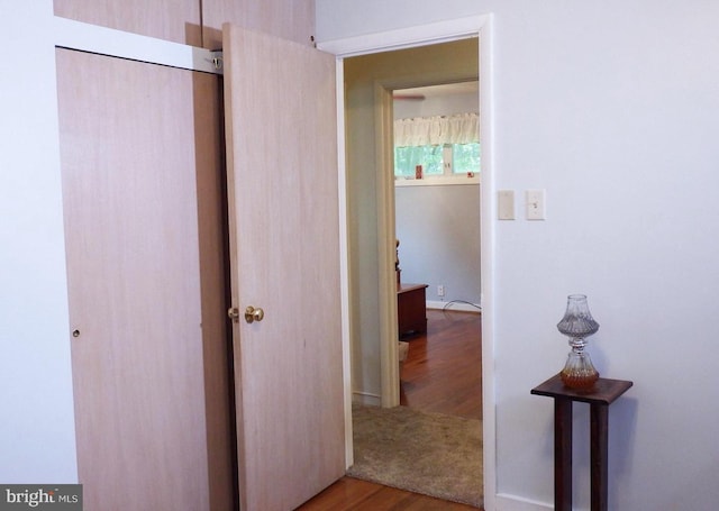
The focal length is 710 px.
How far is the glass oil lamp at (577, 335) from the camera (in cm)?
238.5
